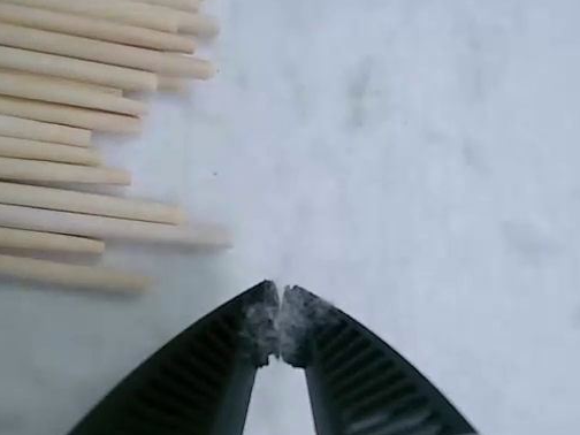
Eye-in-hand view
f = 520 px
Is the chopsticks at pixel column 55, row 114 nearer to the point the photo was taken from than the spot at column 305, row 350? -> Nope
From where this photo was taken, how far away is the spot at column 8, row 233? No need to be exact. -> 14 centimeters
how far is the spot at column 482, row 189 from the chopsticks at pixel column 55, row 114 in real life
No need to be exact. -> 13 centimeters
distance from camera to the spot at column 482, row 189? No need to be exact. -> 17 centimeters
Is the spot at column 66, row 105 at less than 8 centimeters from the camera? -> Nope
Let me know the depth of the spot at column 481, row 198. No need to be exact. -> 17 centimeters
